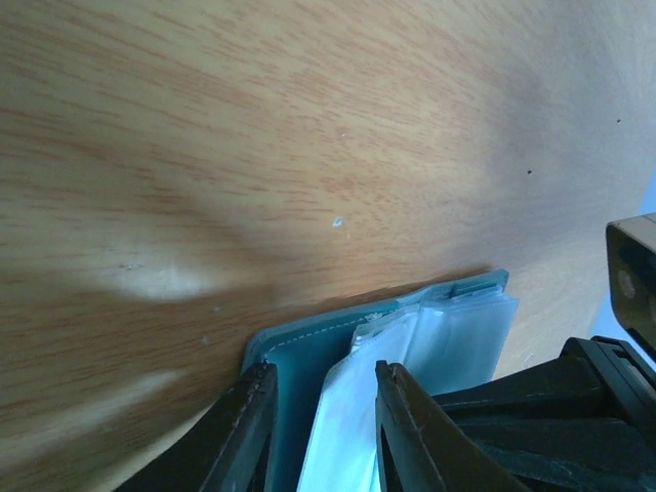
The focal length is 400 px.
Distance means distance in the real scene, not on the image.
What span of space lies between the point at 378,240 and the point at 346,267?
15 mm

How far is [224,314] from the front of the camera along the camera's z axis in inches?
3.47

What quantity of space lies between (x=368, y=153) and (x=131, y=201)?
0.06m

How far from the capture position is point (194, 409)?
3.55 inches

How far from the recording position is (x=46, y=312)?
0.205ft

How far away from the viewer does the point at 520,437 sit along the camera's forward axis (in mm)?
129

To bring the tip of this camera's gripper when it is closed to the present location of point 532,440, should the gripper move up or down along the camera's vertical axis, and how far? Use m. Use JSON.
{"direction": "down", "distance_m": 0.029}

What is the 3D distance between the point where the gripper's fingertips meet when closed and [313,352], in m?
0.01

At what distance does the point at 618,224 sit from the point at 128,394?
0.15 meters

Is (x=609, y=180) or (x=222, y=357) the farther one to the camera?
(x=609, y=180)

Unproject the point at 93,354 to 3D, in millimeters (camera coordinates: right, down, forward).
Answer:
(-40, 19, 70)

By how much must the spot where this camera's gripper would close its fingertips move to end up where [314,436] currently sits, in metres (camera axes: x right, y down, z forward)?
(-0.003, 0.017, 0.010)

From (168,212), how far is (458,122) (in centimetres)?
10.2

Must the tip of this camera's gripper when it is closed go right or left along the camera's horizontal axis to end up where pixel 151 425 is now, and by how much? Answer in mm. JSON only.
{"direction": "left", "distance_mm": 37}

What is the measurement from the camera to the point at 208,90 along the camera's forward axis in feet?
0.23

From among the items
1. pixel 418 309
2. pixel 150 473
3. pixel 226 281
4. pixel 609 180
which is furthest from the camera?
pixel 609 180

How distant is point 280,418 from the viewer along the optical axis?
0.10 meters

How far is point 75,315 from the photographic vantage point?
66 millimetres

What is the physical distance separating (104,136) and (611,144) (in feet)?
1.20

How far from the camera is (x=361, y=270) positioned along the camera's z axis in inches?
4.73

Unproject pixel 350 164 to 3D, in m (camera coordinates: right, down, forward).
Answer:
(0.006, -0.020, 0.102)

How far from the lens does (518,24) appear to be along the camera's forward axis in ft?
0.47

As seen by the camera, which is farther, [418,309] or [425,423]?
[418,309]

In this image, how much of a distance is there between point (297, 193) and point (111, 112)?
0.04 m

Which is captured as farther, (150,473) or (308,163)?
(308,163)

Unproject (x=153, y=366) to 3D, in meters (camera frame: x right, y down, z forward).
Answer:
(-0.034, 0.025, 0.079)

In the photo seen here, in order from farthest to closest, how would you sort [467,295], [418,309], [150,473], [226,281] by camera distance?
1. [467,295]
2. [418,309]
3. [226,281]
4. [150,473]
